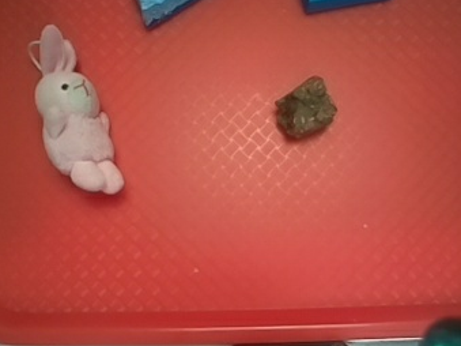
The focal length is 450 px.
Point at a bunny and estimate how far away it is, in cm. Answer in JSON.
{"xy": [75, 130], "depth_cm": 26.5}
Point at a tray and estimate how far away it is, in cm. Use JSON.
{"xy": [252, 277], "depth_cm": 28.5}
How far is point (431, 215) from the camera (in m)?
0.288
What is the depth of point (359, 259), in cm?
28.6
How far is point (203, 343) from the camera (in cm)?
27.2
